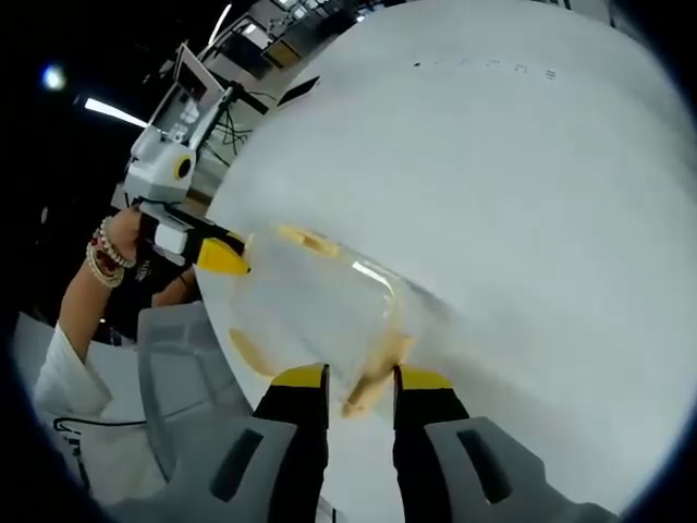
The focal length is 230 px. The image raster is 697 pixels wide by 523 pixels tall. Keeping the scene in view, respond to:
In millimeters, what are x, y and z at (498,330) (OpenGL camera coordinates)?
(104, -48, -142)

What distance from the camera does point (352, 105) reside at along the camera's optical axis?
1.026 feet

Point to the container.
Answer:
[321,300]

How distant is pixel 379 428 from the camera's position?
168 mm

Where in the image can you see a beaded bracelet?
(104, 253)

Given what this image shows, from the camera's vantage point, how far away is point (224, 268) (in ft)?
0.59

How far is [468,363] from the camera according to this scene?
147mm

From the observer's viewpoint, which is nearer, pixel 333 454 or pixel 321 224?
pixel 333 454

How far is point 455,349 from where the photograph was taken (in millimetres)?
156

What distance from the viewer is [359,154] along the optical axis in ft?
0.88

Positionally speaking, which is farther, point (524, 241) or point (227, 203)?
point (227, 203)

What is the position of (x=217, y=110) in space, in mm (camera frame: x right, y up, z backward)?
(-393, 436, -454)

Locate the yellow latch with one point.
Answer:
[376, 368]

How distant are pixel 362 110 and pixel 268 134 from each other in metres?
0.30

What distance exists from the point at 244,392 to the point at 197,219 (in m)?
0.26

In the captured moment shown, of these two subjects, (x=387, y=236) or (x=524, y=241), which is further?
(x=387, y=236)

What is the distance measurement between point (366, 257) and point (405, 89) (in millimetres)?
255

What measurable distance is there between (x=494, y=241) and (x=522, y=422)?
0.15 m

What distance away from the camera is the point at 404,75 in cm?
26.8

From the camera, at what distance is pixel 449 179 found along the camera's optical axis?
0.632ft
